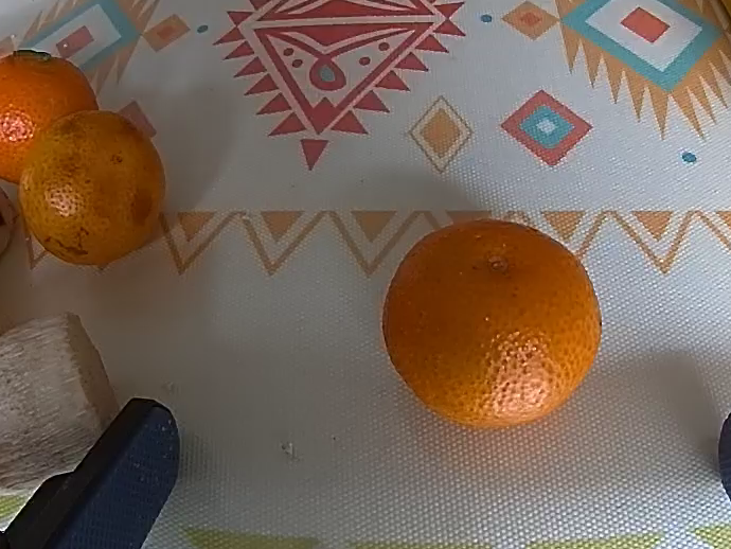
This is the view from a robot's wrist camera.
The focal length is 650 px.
> the mandarin located at [489, 317], width
I need it in mm. Just the number.
34
> The mandarin located at [489, 317] is how far from the camera? I need it in mm. Just the number.
96
